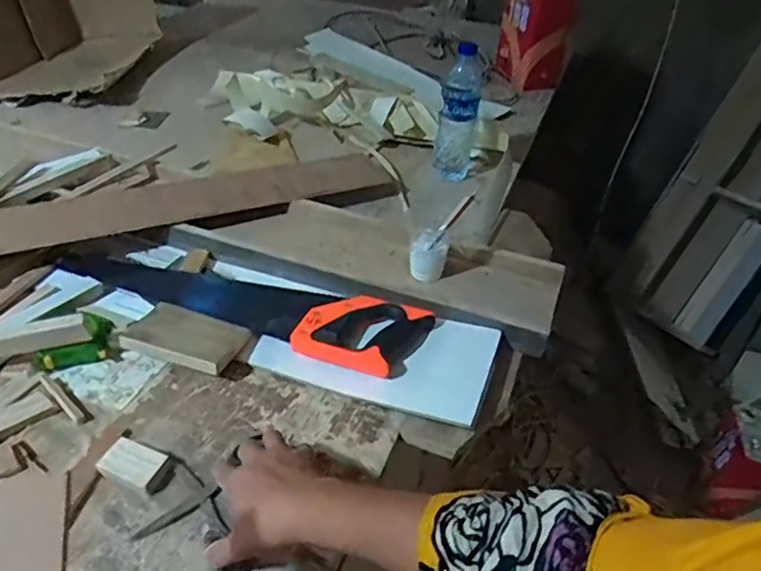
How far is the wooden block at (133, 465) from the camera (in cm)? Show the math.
Edges: (102, 456), (168, 482)
True span ≈ 6.9 cm
Span in the image = √((168 − 102)² + (482 − 456)²) = 71 px
Focal length ≈ 570 px
Distance from the camera = focal length × true span ÷ span in the image = 570 × 6.9 ÷ 71 = 55.4 cm
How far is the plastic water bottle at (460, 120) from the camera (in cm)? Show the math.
Edges: (468, 41), (448, 180)
True span ≈ 24.5 cm
Span in the image = √((468 − 448)² + (180 − 41)²) = 140 px
Distance from the camera = focal length × true span ÷ span in the image = 570 × 24.5 ÷ 140 = 99.8 cm
